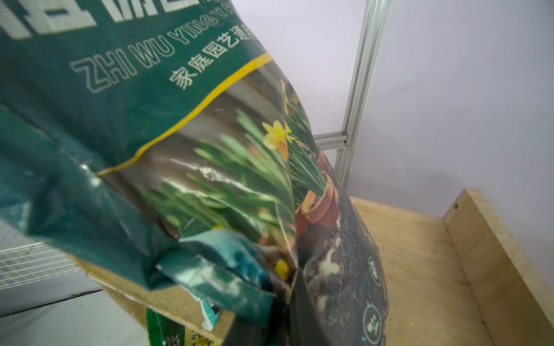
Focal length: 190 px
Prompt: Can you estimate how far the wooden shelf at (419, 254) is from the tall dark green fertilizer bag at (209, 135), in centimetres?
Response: 25.4

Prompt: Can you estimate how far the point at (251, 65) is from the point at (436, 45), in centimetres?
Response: 33.3

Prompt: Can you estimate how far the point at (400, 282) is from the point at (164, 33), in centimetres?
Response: 27.2

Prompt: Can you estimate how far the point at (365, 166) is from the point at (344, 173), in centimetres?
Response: 9.3

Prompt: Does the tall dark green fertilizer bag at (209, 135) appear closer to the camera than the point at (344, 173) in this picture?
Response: Yes.

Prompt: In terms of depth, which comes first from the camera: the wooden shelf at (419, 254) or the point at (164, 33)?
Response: point at (164, 33)

